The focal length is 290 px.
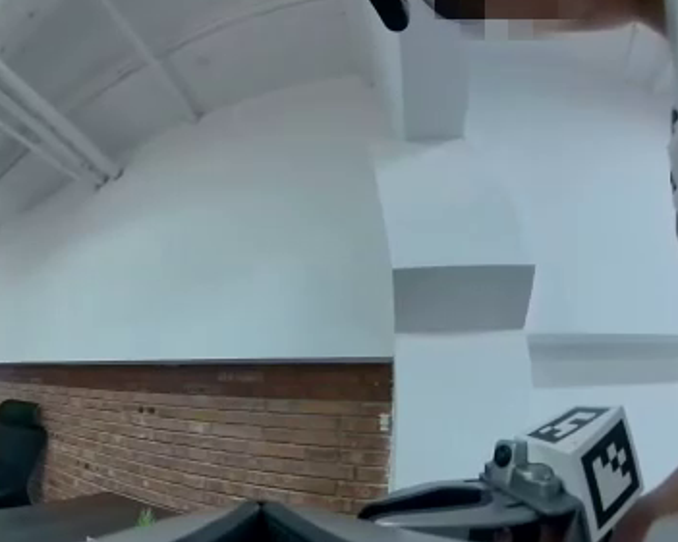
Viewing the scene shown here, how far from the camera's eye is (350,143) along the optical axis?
57.42 inches

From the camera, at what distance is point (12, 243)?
6.155 feet

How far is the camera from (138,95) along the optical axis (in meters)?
1.645

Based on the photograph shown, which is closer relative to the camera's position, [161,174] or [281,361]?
[281,361]

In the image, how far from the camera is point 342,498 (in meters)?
0.845

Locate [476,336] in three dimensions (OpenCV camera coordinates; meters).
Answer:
(0.430, 0.183, 0.901)

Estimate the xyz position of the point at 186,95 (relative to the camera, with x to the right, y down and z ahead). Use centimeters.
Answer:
(-89.4, -121.4, 171.2)

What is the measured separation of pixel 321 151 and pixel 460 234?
84.3 centimetres

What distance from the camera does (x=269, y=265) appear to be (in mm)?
1174

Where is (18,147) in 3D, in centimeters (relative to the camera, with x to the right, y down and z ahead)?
(-249.2, -130.8, 156.5)

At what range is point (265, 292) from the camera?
1.117m

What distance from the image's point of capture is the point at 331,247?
3.862 feet

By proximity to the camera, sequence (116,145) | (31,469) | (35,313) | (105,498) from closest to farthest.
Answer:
(105,498) < (31,469) < (35,313) < (116,145)

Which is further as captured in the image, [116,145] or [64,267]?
[116,145]

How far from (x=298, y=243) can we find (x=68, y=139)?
1.726 metres

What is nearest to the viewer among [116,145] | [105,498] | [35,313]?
[105,498]

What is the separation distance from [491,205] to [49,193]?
11.277ft

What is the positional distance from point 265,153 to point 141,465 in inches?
66.98

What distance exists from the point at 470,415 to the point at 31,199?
3.837 m

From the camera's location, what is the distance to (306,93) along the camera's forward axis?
1.756m

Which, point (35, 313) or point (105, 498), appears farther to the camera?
point (35, 313)

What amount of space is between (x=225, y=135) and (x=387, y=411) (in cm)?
171.0

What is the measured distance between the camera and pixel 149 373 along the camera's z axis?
1155 millimetres
